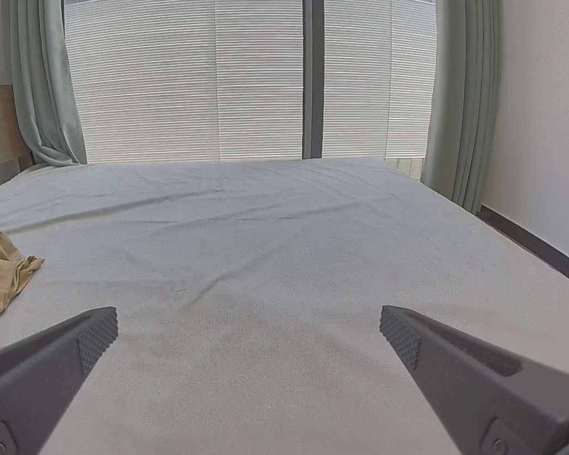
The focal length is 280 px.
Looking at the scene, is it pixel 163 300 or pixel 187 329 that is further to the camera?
pixel 163 300

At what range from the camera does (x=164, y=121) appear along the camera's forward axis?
4.582 feet

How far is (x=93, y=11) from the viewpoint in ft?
3.341

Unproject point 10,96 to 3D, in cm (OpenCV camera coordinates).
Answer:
(-141.5, -60.6, 94.0)

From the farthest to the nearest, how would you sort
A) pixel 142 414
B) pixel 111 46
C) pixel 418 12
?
pixel 418 12 → pixel 111 46 → pixel 142 414

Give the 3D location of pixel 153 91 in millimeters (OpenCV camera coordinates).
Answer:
(-711, -719, 1307)

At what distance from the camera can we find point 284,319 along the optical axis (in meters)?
0.492

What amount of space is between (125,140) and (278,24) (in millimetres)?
1091

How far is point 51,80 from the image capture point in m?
1.012

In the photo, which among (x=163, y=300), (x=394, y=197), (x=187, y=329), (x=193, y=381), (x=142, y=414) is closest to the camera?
(x=142, y=414)

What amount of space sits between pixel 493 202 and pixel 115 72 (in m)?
2.446

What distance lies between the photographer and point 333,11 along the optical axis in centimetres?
122.1

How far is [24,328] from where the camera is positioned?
1.268 feet

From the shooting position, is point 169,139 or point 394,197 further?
point 169,139

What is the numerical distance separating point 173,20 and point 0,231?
1.314 m

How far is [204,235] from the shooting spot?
2.399ft

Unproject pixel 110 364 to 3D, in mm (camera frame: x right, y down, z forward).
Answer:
(-256, 222, 376)

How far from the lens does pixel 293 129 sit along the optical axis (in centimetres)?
157.2

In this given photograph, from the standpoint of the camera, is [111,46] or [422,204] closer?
[422,204]

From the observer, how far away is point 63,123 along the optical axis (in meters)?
1.144

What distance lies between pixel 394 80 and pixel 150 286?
1.591 m

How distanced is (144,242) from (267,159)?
3.229ft

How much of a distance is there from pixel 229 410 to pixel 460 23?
191.3 centimetres
